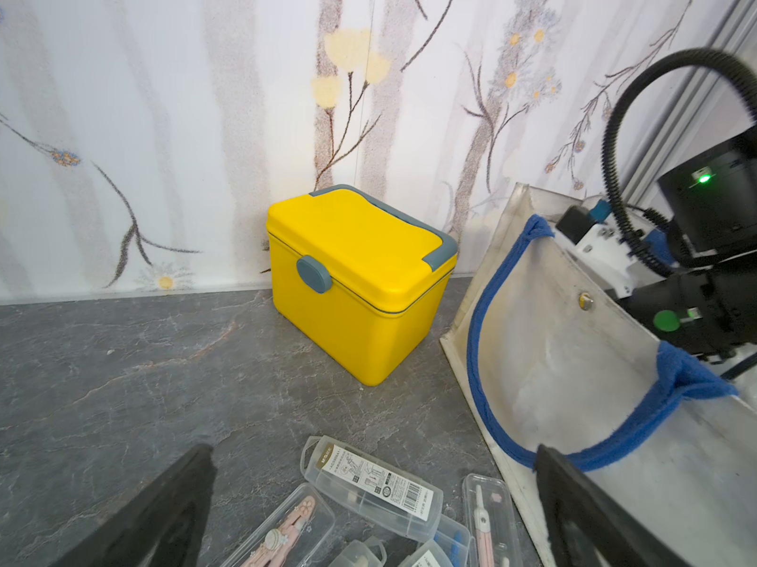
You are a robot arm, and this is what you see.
* **the off-white bag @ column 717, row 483 side relative to gripper (left/right):** Right
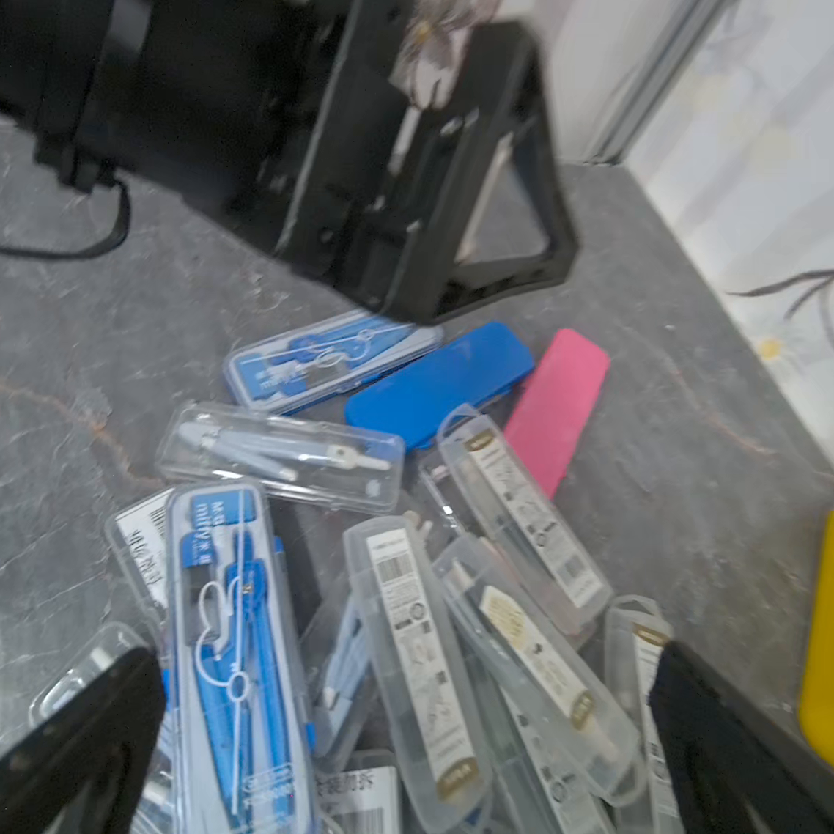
* **the barcode sticker @ column 356, row 794 side relative to gripper (left/right):** Left
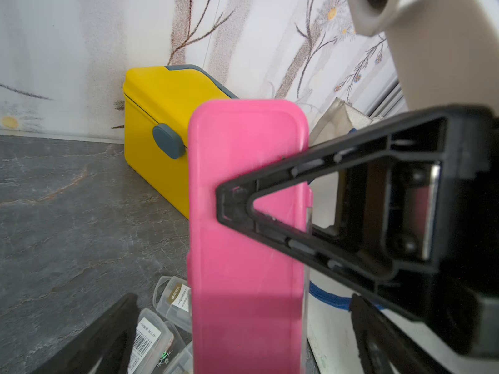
* **the white label @ column 148, row 334 side relative to gripper (left/right):** Left
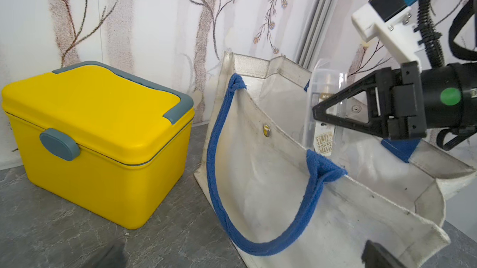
* **the blue strap handle @ column 324, row 171 side relative to gripper (left/right):** Right
